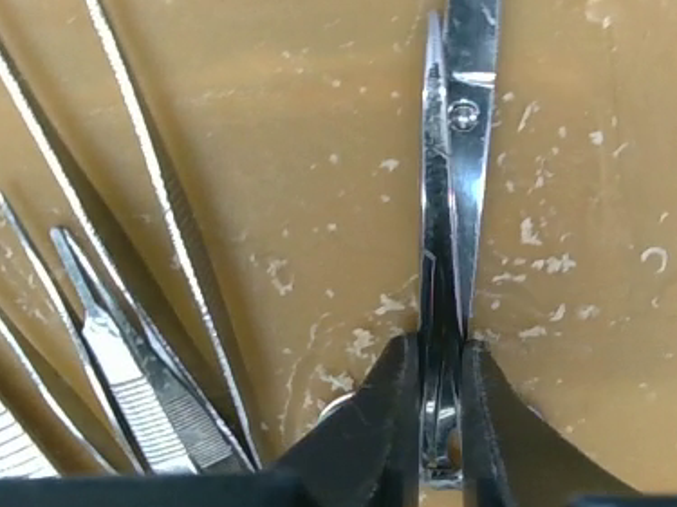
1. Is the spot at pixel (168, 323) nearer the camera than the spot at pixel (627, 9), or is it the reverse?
the spot at pixel (627, 9)
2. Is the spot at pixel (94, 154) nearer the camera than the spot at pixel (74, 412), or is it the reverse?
the spot at pixel (94, 154)
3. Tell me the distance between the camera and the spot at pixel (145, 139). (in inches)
5.3in
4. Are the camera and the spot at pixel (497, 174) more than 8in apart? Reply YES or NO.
NO
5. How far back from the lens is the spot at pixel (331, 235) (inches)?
5.6in
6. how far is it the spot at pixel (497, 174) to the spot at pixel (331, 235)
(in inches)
1.4in
